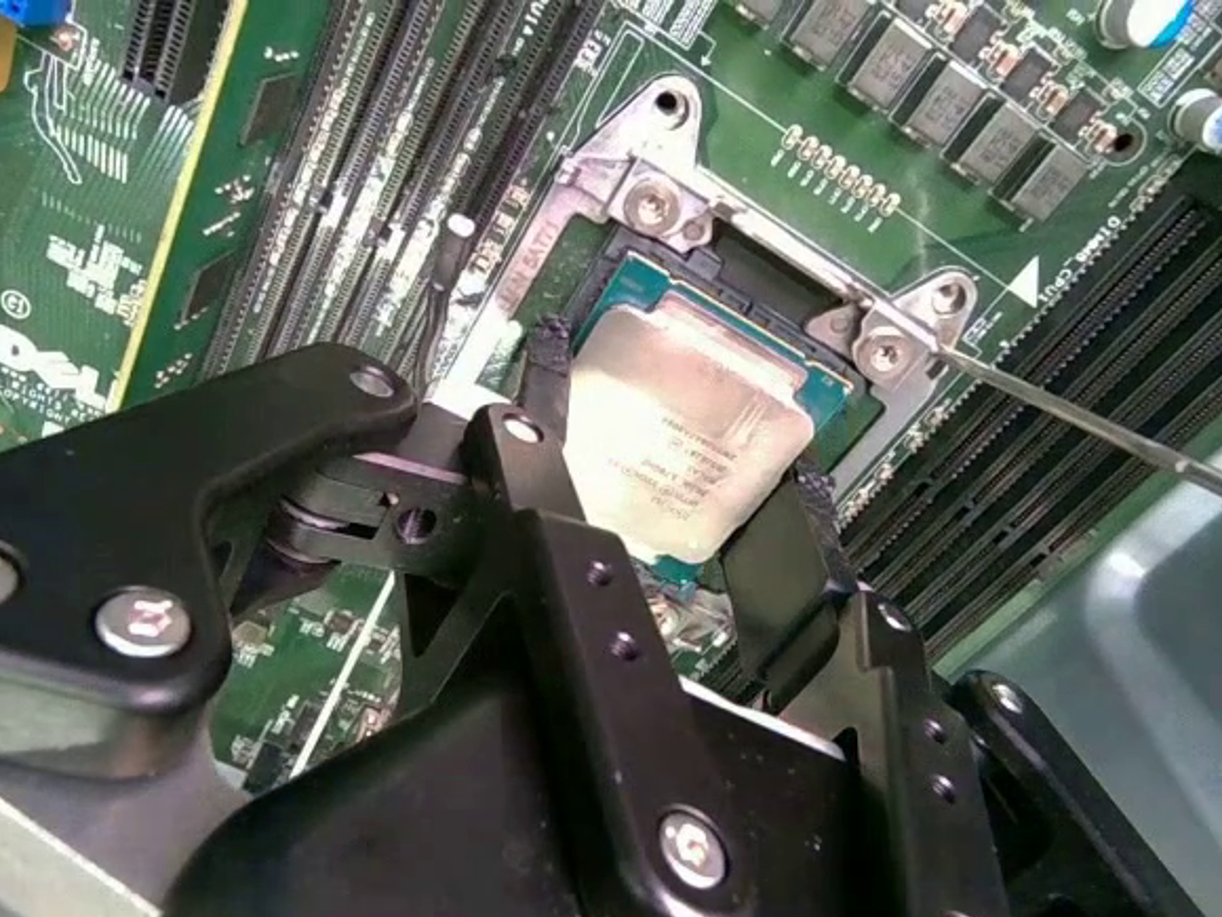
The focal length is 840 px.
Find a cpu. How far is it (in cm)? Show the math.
Location: (694, 469)
Edge pixels: (571, 363), (773, 486)
Span in the image = sqrt((773 - 571)^2 + (486 - 363)^2) = 237 px
Real span ≈ 4.1 cm
Distance = focal length * real span / span in the image = 840 * 4.1 / 237 = 14.5 cm
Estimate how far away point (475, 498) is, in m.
0.104
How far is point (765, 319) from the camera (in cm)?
14.1
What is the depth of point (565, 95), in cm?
12.5
